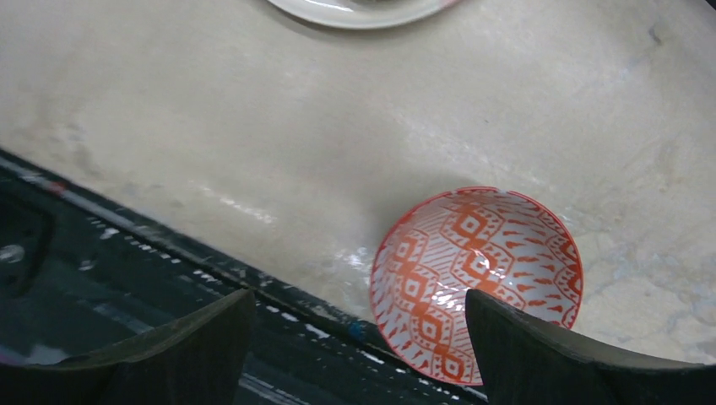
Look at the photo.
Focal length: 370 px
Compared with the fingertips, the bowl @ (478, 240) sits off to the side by 3 inches to the right.
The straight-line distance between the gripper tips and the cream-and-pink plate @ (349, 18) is 7 inches.
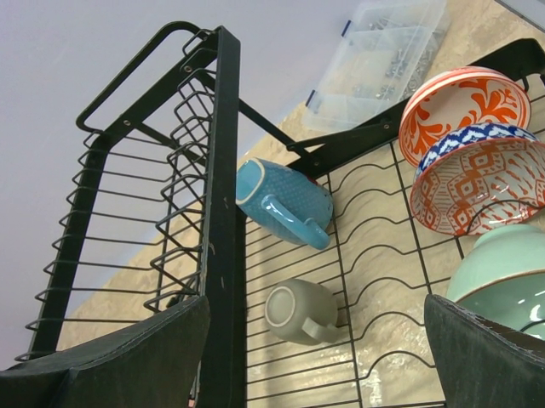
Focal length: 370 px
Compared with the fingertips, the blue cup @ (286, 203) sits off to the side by 1 inch to the left.
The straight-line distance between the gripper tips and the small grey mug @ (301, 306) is 9 inches.
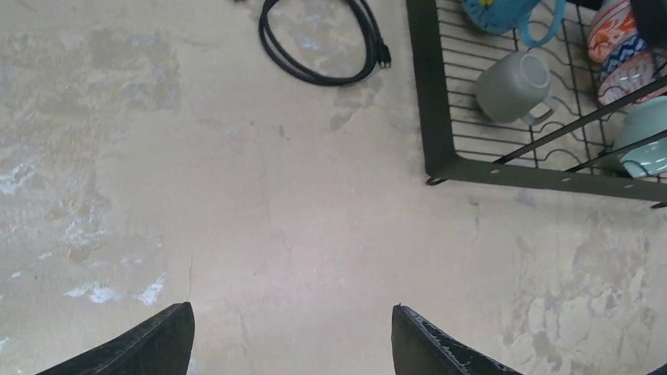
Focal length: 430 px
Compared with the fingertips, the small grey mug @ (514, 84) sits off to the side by 9 inches to the right.
